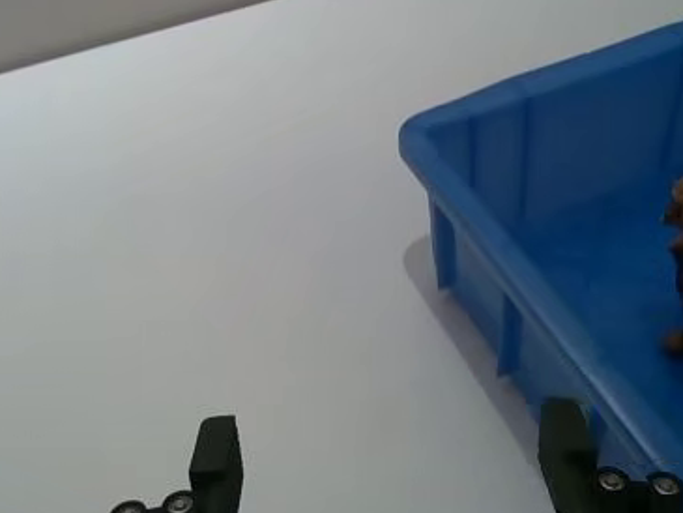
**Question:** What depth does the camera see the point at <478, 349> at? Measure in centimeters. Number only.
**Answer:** 28.3

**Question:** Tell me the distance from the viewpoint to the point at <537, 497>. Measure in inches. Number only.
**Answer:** 9.6

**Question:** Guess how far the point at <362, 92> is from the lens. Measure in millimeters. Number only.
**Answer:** 392

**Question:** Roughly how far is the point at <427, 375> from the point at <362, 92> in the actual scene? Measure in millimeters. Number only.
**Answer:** 176

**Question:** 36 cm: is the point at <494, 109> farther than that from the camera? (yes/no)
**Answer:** No

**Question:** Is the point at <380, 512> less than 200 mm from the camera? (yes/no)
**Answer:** No

